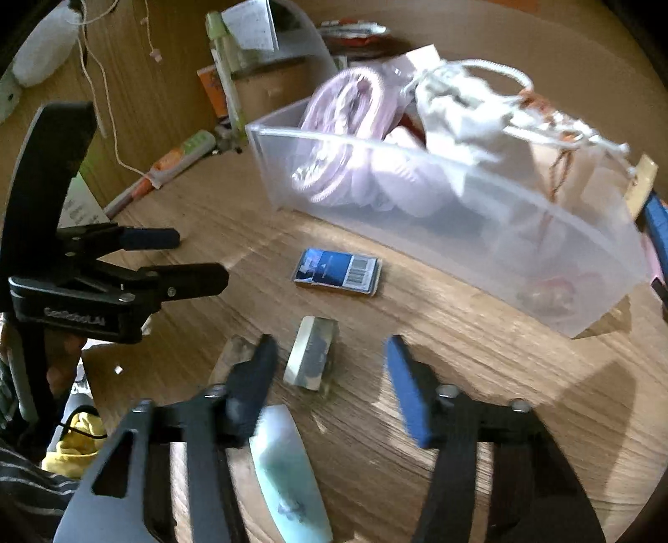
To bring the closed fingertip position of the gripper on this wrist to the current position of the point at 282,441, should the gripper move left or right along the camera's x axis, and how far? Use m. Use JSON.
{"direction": "left", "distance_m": 0.021}

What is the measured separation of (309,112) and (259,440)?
0.221 m

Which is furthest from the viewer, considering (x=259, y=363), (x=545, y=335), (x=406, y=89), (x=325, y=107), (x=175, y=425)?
(x=325, y=107)

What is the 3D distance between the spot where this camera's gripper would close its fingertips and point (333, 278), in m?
0.043

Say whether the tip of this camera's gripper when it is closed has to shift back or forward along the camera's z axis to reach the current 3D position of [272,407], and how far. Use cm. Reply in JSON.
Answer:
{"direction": "back", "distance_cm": 2.4}

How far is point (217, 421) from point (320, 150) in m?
0.140

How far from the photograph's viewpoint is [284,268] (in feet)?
0.560

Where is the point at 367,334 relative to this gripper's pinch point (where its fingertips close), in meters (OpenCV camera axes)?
(0.019, -0.006, 0.006)

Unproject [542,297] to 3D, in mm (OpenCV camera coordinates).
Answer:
(120, 11, 109)

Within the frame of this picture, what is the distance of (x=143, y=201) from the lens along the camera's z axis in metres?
0.284

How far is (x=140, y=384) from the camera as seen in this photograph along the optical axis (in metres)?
0.127

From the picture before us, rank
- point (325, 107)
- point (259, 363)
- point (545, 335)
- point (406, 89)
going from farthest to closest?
1. point (325, 107)
2. point (406, 89)
3. point (545, 335)
4. point (259, 363)

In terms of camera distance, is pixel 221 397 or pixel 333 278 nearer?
pixel 221 397

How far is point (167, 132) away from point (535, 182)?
44.3 cm

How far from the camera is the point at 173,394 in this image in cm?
12.2

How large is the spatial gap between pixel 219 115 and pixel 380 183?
0.383 meters

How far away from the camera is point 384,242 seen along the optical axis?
0.170 metres

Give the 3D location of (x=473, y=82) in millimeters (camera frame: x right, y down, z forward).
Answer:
(65, -88, 77)

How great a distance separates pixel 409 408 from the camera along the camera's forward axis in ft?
0.257

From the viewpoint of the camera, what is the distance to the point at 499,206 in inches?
3.71

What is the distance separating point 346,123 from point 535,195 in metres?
0.142

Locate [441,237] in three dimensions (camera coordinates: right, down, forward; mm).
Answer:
(62, -23, 134)

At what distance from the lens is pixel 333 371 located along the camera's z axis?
12.5 cm

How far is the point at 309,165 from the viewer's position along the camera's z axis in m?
0.152

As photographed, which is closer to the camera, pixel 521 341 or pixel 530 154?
pixel 530 154

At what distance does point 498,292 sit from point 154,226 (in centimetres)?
32.3
